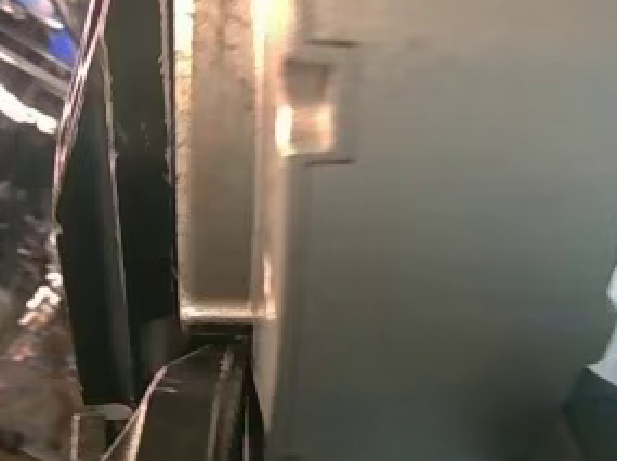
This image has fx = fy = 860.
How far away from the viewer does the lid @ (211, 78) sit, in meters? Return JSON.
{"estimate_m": 0.071}
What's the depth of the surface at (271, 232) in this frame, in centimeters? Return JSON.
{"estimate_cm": 6.7}
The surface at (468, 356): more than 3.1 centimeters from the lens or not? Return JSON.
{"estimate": true}
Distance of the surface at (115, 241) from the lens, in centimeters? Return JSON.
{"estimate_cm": 9.0}
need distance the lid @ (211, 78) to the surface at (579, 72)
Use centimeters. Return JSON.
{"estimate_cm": 2.8}
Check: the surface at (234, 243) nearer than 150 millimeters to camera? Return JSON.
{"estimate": true}
